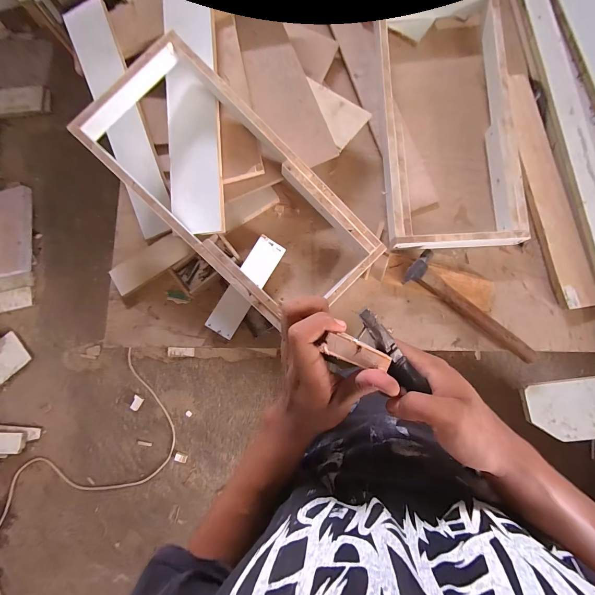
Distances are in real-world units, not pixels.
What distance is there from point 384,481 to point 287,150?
0.572 m

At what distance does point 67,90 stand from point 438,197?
181.1 centimetres

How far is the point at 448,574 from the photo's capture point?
202 mm

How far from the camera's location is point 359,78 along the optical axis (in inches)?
28.29

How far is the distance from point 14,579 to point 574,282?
224.0cm

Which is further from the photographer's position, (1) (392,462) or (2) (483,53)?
(2) (483,53)

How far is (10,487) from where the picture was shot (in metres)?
1.270

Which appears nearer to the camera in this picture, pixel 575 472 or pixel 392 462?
pixel 392 462

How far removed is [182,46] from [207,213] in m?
0.310

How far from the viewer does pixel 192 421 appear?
4.377 ft

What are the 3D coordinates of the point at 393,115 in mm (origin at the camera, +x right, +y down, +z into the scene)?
(213, -403, 651)

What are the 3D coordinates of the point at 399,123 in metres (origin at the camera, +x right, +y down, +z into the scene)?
(0.225, -0.385, 0.651)

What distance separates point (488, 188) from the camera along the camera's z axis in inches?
26.19

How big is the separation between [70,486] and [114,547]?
12.70 inches

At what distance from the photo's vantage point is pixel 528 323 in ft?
2.095

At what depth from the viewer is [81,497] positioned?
50.02 inches

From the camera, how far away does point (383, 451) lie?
1.094 feet

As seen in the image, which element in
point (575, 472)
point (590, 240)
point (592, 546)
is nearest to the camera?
point (592, 546)

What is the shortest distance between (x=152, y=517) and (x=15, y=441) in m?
0.676

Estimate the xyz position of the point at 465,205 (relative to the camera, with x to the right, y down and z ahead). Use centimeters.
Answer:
(38.2, -20.9, 67.1)

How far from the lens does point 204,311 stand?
0.680 meters

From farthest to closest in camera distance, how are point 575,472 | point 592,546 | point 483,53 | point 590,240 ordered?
point 575,472
point 483,53
point 590,240
point 592,546
